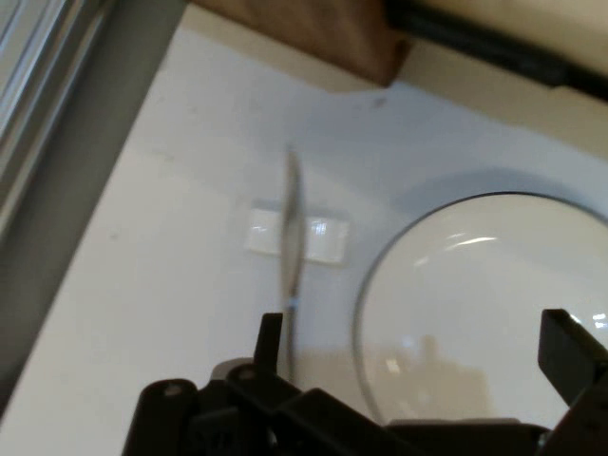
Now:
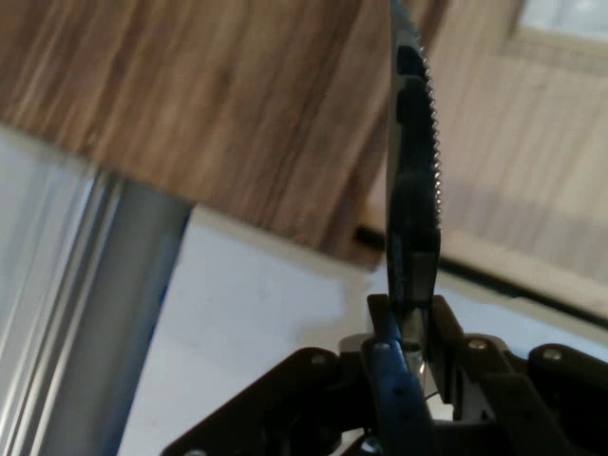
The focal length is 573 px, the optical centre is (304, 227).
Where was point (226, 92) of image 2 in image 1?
out of view
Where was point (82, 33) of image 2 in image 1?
out of view
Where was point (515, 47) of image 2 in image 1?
out of view
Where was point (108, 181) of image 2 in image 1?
out of view
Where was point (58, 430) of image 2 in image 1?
[2, 247]
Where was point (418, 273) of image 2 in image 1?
moved
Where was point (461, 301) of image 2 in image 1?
[481, 121]
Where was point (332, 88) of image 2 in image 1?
out of view
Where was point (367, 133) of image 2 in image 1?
out of view
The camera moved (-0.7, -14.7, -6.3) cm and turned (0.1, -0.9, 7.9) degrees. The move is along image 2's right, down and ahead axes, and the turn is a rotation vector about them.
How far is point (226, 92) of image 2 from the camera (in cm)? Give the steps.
Match in image 1: out of view, so can't triangulate
Depth ≈ 39.6 cm
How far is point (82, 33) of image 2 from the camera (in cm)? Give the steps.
Match in image 1: out of view, so can't triangulate
Depth ≈ 44.9 cm
